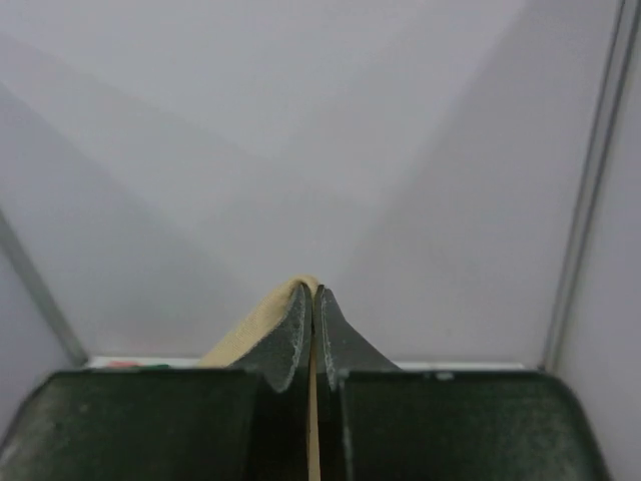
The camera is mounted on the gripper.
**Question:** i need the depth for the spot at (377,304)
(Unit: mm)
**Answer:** 855 millimeters

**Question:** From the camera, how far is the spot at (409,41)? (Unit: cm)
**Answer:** 57.9 centimeters

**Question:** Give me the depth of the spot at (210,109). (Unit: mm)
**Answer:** 676 millimeters

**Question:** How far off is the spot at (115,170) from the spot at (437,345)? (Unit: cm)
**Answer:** 78.1 centimeters

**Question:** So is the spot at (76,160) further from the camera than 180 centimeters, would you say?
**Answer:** No

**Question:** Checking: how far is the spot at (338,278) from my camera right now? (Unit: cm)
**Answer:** 83.5 centimeters

